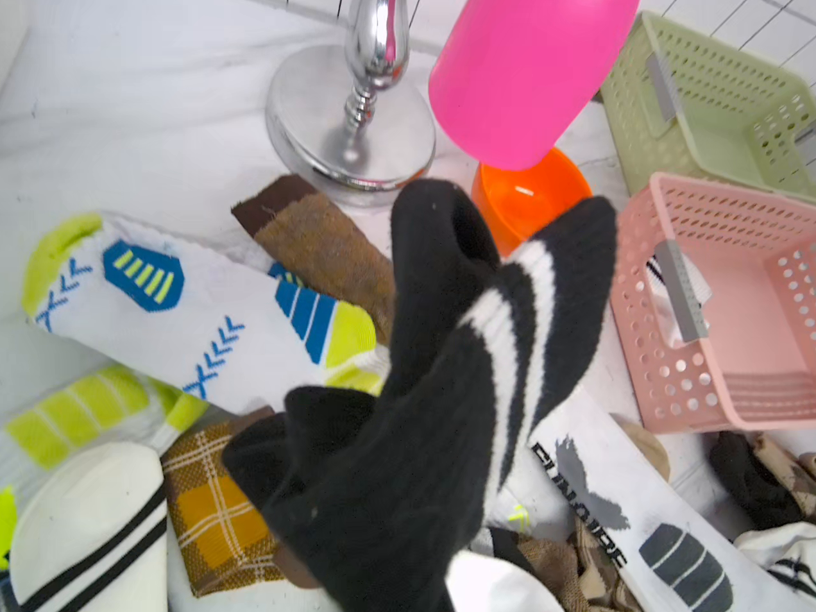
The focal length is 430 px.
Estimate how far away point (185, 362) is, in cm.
24.0
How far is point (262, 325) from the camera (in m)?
0.27
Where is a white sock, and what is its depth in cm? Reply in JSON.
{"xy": [237, 335], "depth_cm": 26.0}
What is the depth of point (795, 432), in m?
0.44
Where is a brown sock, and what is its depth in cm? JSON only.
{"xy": [292, 220], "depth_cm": 28.4}
